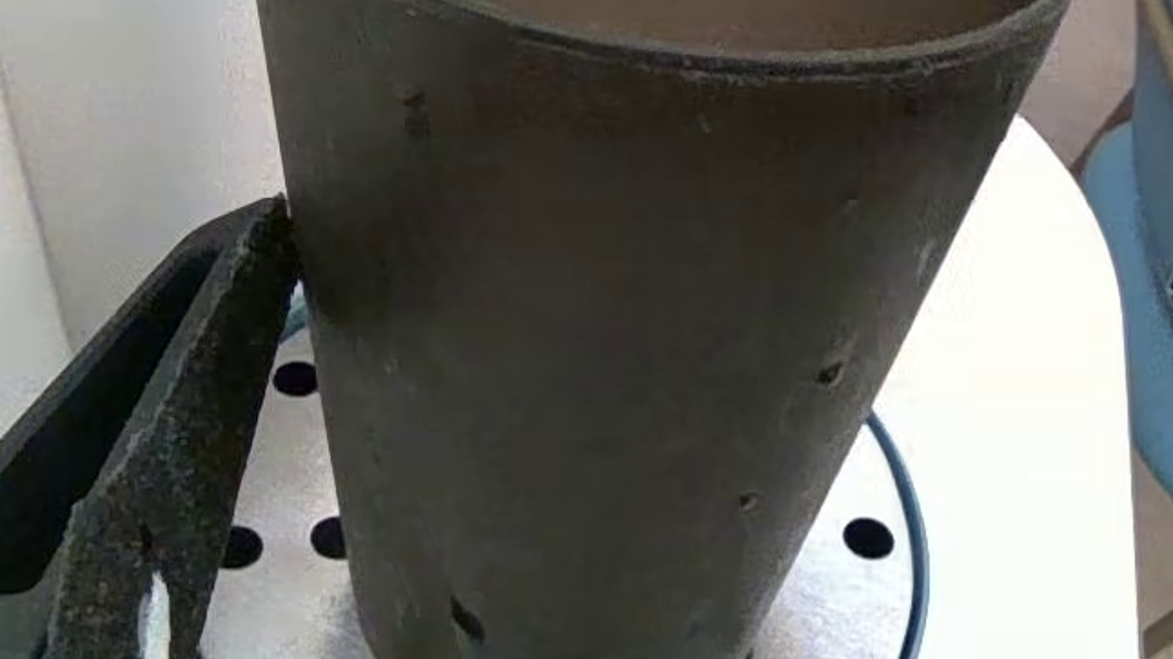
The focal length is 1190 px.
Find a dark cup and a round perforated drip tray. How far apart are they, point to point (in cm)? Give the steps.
Dark cup: at (625, 256), depth ≈ 8.9 cm
Round perforated drip tray: at (861, 601), depth ≈ 18.4 cm
Offset in the image plane ≈ 6.3 cm
Depth offset = 18.4 - 8.9 = 9.5 cm
Straight-line distance = √(offset in the image plane² + depth offset²) = √(6.3² + 9.5²) = 11.4 cm
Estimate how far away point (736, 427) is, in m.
0.11
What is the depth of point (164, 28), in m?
0.15
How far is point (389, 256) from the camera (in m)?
0.10
